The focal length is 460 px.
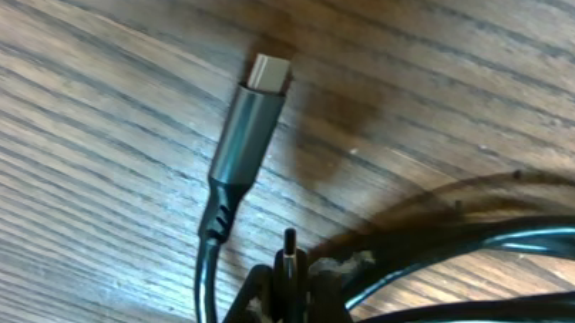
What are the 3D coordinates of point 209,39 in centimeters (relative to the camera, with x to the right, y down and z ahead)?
(-1.6, -2.5, 9.4)

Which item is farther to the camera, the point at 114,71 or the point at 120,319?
the point at 120,319

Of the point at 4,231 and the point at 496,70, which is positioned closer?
the point at 496,70

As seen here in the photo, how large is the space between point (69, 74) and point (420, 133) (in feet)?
0.257

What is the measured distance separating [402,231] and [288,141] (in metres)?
0.038

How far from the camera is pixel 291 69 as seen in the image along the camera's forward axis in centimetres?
9.6

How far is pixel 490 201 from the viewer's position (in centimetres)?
11.1

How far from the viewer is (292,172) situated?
111 mm

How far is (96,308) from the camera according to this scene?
5.59 inches

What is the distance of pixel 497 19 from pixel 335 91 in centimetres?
3.5

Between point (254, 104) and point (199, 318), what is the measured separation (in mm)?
68

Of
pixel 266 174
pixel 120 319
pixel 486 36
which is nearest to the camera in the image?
pixel 486 36

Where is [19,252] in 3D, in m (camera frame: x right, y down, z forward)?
(-0.074, 0.025, 0.131)

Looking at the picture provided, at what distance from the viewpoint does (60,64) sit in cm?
9.9

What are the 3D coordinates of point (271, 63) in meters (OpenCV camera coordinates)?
(-0.003, -0.020, 0.093)

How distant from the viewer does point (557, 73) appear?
0.304ft

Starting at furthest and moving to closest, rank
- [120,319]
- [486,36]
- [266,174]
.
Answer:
[120,319], [266,174], [486,36]

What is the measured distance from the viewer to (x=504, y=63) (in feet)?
0.303

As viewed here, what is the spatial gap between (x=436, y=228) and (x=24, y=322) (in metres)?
0.127

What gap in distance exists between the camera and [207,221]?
11.6cm

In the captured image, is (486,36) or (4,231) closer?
(486,36)

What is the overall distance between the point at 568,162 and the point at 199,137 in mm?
85

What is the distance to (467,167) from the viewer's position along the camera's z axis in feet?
0.350
